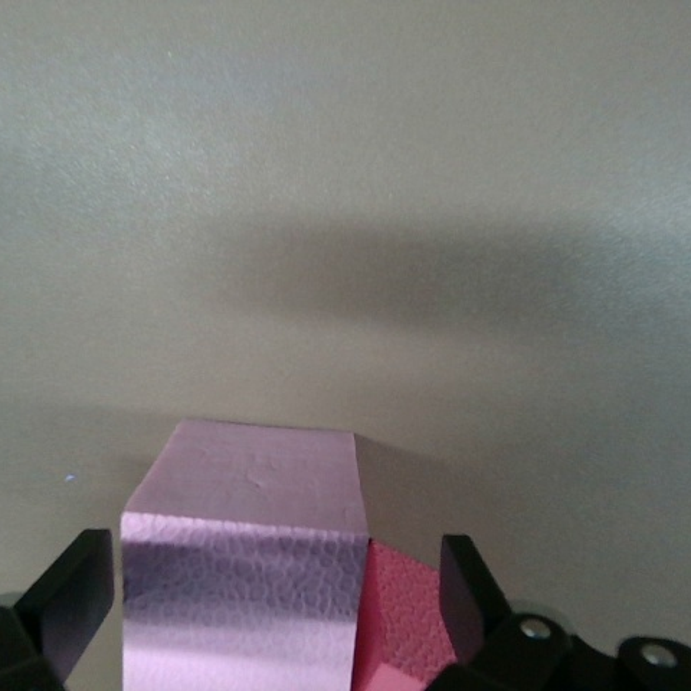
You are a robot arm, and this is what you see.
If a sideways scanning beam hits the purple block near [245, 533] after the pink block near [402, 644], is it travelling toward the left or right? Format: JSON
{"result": "left"}
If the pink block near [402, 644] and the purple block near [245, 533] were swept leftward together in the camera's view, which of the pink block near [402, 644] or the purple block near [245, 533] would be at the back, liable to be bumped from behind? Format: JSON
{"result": "the pink block"}
